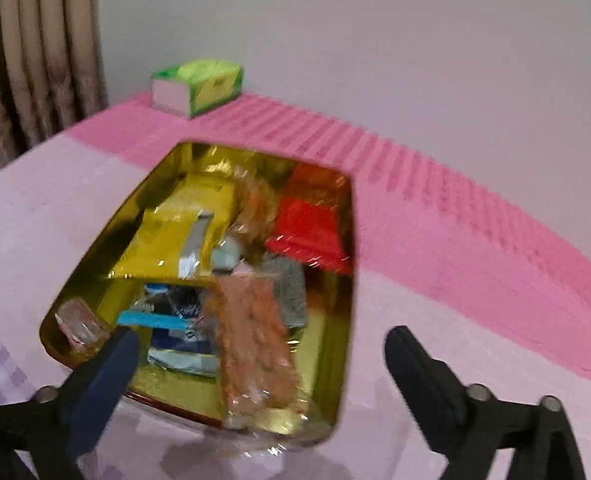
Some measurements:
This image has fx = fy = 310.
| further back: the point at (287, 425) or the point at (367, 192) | the point at (367, 192) |
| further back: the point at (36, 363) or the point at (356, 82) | the point at (356, 82) |
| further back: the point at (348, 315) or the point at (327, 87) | the point at (327, 87) |
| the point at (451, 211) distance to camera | 37.5 centimeters |
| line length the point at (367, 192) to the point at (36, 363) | 38.2 centimeters |
